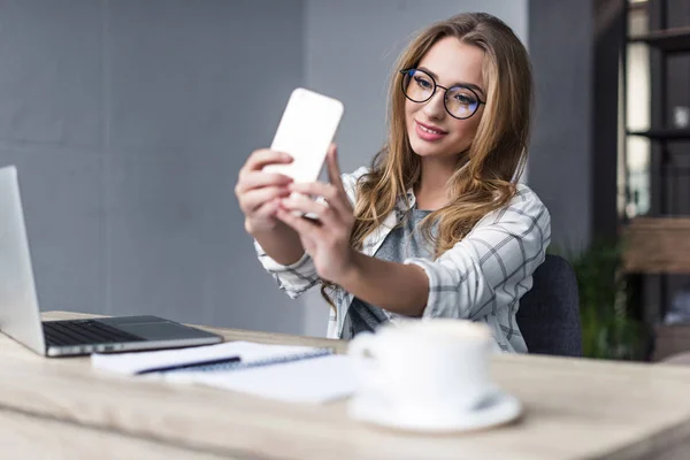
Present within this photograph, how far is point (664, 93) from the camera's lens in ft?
16.2

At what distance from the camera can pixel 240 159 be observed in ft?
12.8

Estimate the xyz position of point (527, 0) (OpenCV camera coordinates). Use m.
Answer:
(0.74, -0.94, 3.76)

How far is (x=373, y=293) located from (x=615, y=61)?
3.71 meters

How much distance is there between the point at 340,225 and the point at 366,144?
286cm

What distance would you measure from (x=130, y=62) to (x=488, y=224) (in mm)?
2015

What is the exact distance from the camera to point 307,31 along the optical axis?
4.22 metres

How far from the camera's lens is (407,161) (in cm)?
212

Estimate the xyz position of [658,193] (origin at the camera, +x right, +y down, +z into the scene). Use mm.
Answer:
(1675, -194, 4930)

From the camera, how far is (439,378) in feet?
2.57

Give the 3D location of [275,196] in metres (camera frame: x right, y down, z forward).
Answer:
(-0.09, -0.05, 1.24)

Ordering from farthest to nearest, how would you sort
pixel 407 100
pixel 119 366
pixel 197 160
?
pixel 197 160, pixel 407 100, pixel 119 366

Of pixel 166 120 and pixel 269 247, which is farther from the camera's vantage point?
pixel 166 120

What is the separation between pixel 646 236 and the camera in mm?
4793

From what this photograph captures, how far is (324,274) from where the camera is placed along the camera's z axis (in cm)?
135

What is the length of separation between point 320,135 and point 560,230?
11.6 feet

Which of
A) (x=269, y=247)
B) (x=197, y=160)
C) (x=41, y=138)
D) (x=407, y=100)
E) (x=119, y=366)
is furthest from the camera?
(x=197, y=160)

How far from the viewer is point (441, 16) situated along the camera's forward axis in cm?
390

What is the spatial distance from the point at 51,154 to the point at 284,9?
1.40 meters

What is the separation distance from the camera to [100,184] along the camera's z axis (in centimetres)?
333

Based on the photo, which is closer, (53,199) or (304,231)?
(304,231)

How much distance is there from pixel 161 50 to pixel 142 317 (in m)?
2.13

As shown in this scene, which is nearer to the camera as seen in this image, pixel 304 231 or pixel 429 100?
pixel 304 231
